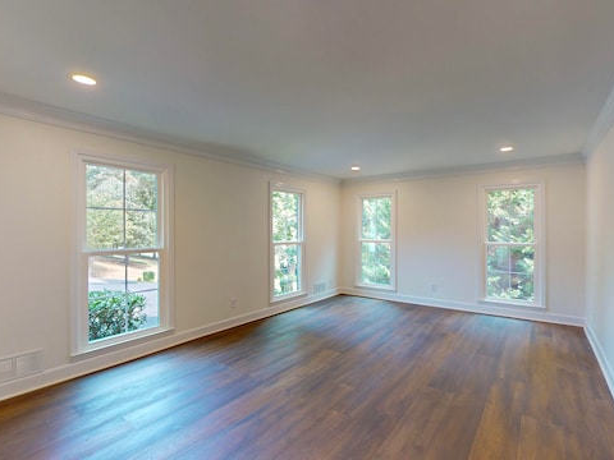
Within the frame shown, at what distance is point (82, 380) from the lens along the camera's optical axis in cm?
300

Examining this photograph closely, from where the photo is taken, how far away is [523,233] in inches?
170

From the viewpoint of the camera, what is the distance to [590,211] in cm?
340

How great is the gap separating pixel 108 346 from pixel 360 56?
3.46 meters

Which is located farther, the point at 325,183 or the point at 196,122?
the point at 325,183

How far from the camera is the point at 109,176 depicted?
3.33 meters

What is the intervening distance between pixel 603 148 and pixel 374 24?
2855 mm

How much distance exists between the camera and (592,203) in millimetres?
3215

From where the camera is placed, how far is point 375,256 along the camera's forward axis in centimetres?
599

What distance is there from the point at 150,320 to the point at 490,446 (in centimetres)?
345

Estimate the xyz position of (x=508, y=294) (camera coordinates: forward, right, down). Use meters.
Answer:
(4.44, 3.17, 1.01)

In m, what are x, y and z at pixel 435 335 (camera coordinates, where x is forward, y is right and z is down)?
(3.75, 1.67, 1.36)

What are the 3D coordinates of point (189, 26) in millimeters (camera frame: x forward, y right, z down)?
(1636, -578, -1036)

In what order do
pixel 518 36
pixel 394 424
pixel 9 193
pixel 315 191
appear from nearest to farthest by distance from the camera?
pixel 518 36, pixel 394 424, pixel 9 193, pixel 315 191

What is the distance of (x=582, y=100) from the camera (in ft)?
7.21

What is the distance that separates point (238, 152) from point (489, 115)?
3.08m

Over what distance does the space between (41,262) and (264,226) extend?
2536mm

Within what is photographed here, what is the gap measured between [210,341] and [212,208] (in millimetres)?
1651

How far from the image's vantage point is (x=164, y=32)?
1.71 meters

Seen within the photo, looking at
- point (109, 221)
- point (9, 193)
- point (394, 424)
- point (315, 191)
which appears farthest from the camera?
point (315, 191)

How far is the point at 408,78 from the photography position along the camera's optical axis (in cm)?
201

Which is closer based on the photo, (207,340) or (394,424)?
(394,424)
